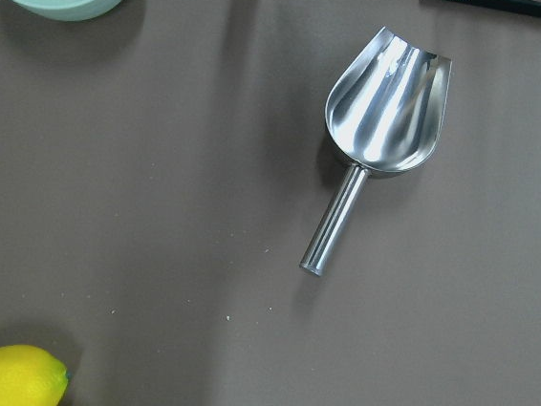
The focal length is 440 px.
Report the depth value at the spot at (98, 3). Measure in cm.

Around 37.0 cm.

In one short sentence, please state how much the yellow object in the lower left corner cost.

The price of the yellow object cannot be determined from the photo.

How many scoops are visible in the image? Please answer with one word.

One

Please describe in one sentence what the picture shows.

The picture shows a shiny metal scoop lying on a grey-brown surface, with a yellow object partly visible at the lower left, a pale green rounded object at the upper left, and a black edge at the upper right.

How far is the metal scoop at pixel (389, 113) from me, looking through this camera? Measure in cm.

Around 38.3 cm.

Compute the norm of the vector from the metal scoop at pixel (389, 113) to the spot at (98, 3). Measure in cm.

Around 26.2 cm.

